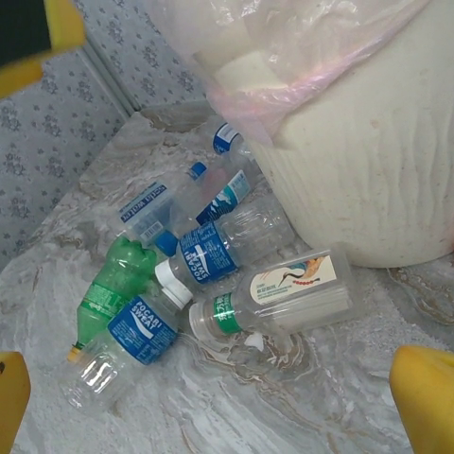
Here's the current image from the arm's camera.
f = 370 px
- which way to nudge the arm for the blue-capped bottle at (228,243), left or right
Tell me briefly.
- Right, judging by the image.
- Give me the side offset to the green bottle at (125,274), measured from the fingertips. Answer in inches. Tell me briefly.
- 3.8 inches left or so.
- In the approach direction, what's the distance between the fingertips and the blue-capped bottle at (228,243) (inches)? Tell me briefly.
- 11.2 inches ahead.
- Tell me how much farther the gripper must advance to line up with the green bottle at (125,274). Answer in inches. Tell me briefly.
- 12.1 inches or so.
